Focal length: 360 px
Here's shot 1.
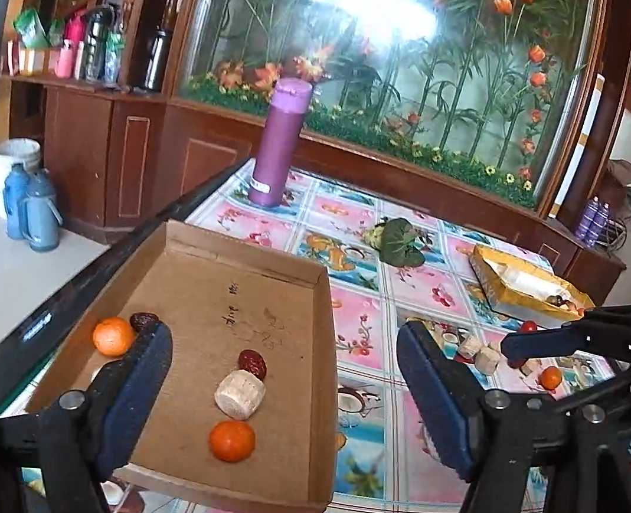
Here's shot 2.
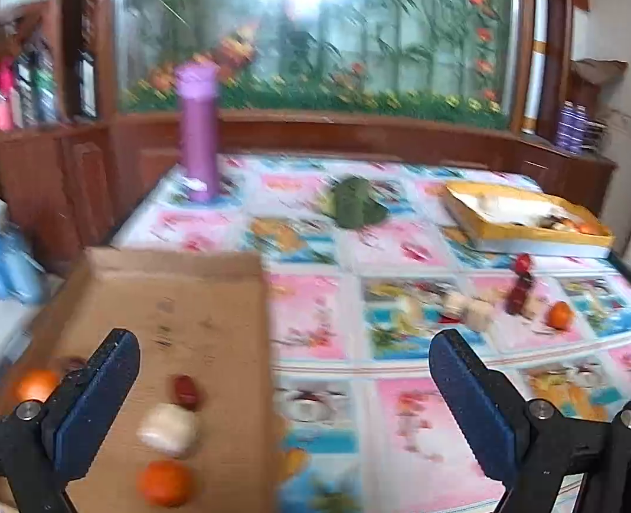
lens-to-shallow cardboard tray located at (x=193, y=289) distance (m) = 0.38
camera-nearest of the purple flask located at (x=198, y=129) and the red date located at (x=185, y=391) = red date
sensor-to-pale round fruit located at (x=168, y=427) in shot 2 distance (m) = 0.21
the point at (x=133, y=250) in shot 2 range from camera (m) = 0.37
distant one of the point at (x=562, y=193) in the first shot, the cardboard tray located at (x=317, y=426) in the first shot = point at (x=562, y=193) in the first shot
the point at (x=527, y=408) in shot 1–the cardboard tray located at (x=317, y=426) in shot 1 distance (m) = 0.23
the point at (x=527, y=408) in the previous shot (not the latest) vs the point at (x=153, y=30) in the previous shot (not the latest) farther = point at (x=153, y=30) in the previous shot (not the latest)
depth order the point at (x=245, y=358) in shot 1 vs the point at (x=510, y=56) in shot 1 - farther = point at (x=510, y=56) in shot 1
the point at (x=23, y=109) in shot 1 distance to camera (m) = 1.42
